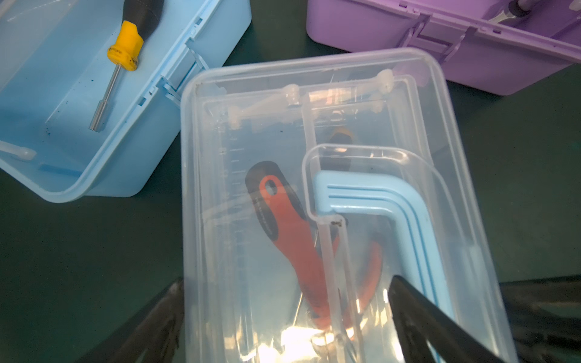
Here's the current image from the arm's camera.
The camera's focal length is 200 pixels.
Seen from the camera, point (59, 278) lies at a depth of 204 mm.
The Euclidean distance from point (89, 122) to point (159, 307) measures 257 mm.
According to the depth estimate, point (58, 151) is 222 mm from the camera.
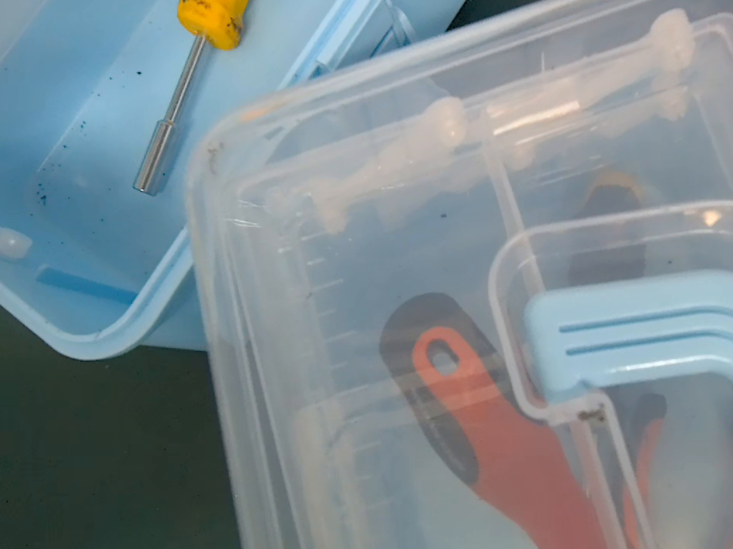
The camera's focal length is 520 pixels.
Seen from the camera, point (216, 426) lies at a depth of 249 mm.
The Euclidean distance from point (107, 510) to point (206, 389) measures 63 mm.
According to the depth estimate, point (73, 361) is 280 mm from the camera.
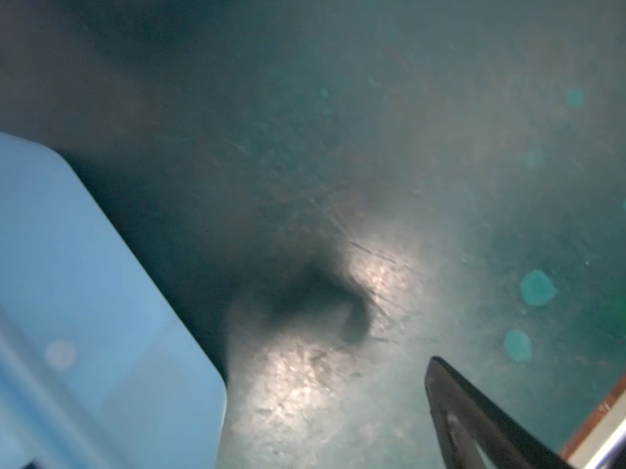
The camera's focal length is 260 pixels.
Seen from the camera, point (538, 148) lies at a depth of 126 mm.
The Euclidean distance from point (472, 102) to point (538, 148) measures 38 mm.
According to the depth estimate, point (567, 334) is 140 mm from the camera.
